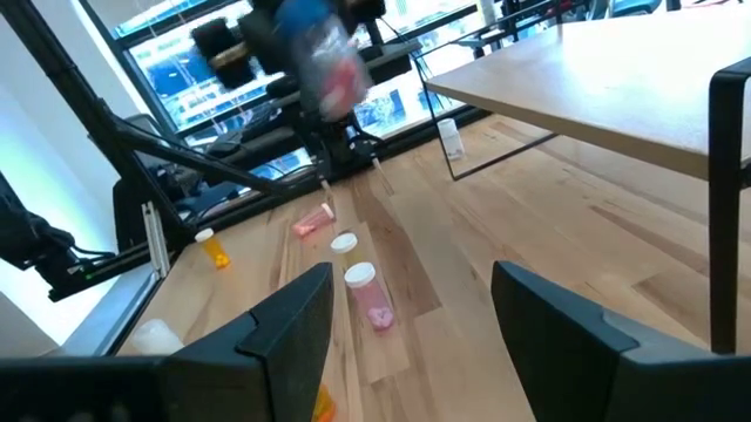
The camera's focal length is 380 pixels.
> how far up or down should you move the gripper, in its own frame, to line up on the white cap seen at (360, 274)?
109 millimeters down
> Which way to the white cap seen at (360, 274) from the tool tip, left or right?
Left
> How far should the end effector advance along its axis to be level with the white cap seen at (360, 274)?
189 millimeters
